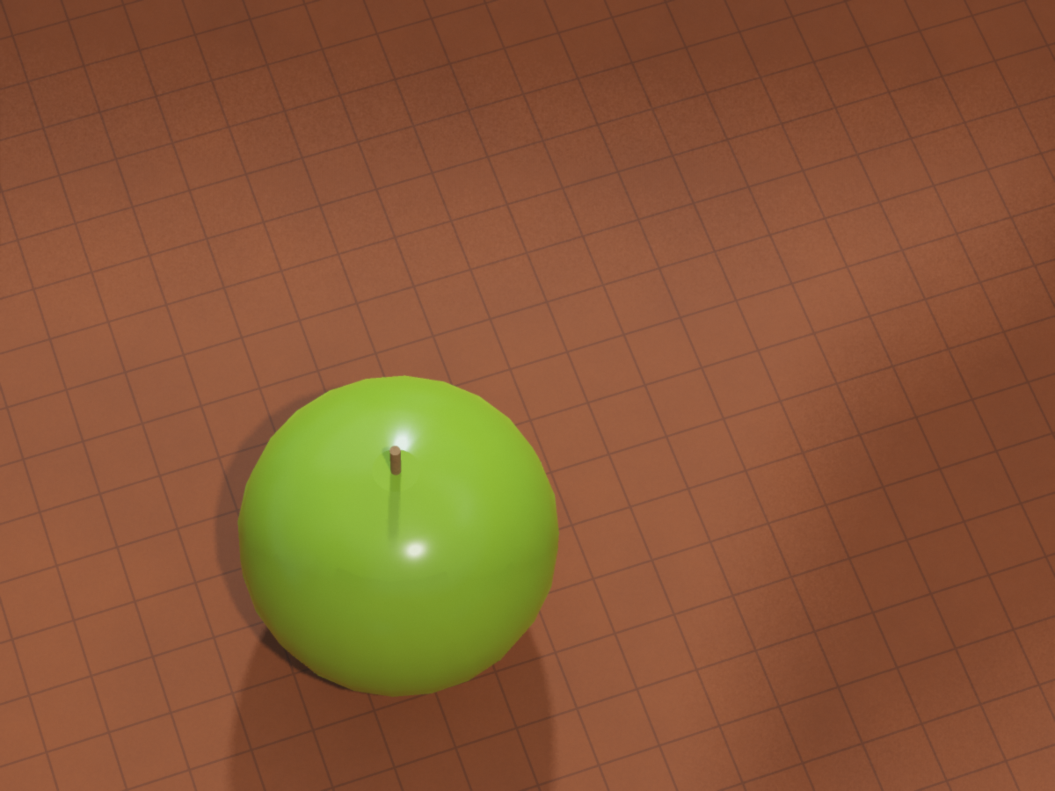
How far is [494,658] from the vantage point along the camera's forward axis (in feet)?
2.46

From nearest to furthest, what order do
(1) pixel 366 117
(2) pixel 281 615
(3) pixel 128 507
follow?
(2) pixel 281 615 → (3) pixel 128 507 → (1) pixel 366 117

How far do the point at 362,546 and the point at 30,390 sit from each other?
13.3 cm

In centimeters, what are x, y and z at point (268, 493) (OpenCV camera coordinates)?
(-6.0, 2.3, 73.8)

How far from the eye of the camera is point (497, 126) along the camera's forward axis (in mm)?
854

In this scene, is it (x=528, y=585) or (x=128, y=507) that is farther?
(x=128, y=507)

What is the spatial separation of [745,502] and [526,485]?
3.31 inches

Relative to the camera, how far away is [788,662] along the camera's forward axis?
78.4cm

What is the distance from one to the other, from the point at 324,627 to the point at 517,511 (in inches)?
2.04

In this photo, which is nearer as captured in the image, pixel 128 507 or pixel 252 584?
pixel 252 584

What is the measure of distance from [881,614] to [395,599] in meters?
0.14

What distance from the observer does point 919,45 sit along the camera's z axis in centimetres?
86.9

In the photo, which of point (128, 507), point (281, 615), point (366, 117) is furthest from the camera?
point (366, 117)

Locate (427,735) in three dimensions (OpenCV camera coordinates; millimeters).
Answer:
(-24, 82, 773)

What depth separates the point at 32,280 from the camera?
83.0 centimetres

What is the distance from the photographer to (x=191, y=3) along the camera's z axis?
871mm

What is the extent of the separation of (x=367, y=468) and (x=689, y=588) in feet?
0.34

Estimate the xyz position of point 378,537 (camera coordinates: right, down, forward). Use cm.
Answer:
(-3.4, 3.2, 72.3)

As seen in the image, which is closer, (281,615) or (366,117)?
(281,615)

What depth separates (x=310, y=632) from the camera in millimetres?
734

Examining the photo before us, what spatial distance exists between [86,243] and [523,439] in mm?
149

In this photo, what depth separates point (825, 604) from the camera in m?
0.79

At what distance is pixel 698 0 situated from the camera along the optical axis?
874mm
